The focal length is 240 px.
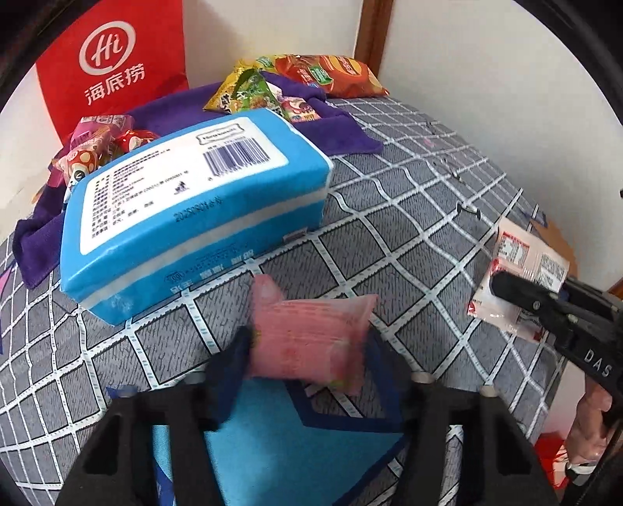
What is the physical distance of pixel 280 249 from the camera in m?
0.146

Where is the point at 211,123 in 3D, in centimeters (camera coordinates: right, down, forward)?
(-6.3, -9.6, 12.6)

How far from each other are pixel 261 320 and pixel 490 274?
14.9cm

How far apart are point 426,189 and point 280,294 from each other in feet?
0.579

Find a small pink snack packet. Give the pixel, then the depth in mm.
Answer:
(311, 334), 102 mm

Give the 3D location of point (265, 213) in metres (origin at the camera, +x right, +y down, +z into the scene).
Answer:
(-0.022, -0.029, 0.120)

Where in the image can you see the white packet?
(522,256)

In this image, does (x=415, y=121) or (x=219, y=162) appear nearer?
(x=219, y=162)

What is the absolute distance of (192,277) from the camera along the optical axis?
0.404ft

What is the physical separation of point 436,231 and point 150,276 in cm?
20.4

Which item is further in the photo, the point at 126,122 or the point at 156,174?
the point at 126,122

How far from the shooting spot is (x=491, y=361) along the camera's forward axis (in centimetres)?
12.0

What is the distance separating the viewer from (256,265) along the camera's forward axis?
5.48 inches

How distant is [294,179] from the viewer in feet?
0.367

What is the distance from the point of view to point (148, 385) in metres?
0.097

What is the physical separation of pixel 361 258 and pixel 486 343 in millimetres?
110

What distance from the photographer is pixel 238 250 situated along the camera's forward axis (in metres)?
0.130

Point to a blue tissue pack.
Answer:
[187,210]

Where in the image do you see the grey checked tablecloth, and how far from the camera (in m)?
(409,217), 0.179 m

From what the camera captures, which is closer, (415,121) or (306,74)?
(306,74)

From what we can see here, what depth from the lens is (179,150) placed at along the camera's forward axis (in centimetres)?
10.8
